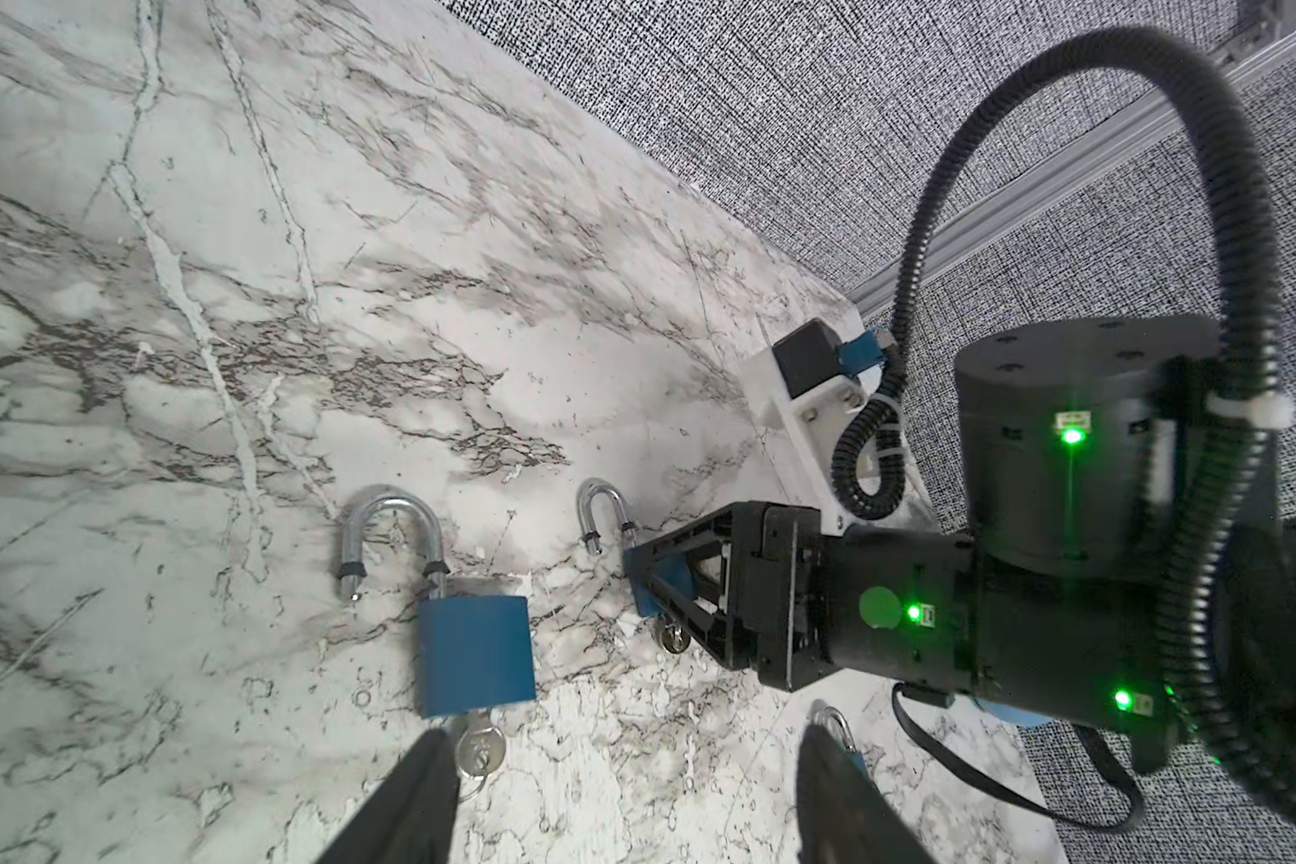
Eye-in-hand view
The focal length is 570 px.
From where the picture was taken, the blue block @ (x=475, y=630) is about 0.222 metres away.
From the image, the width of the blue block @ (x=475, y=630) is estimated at 0.043 metres.
